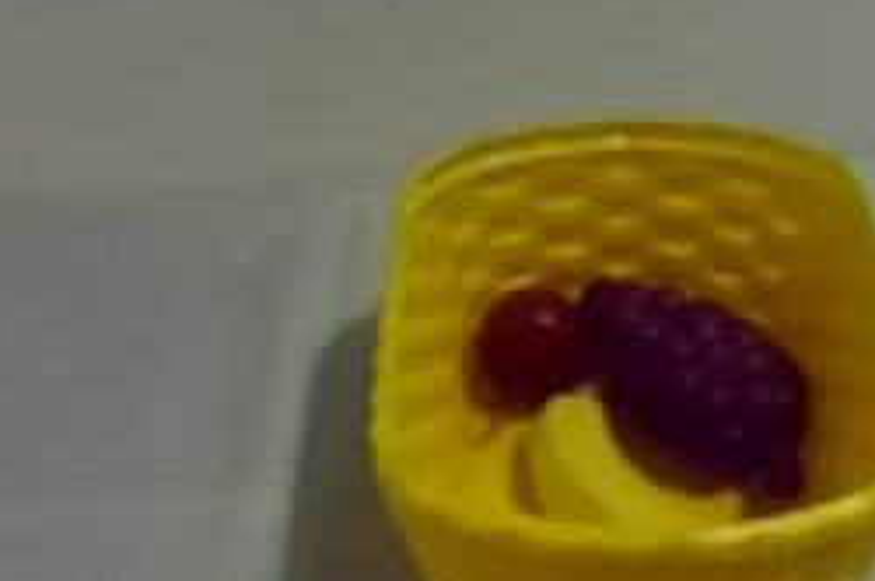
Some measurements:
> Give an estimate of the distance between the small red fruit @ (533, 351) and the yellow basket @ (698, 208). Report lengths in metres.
0.097
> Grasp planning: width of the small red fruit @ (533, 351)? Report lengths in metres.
0.045
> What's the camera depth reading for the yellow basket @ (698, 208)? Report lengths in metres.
0.595
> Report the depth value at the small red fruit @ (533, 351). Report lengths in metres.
0.579
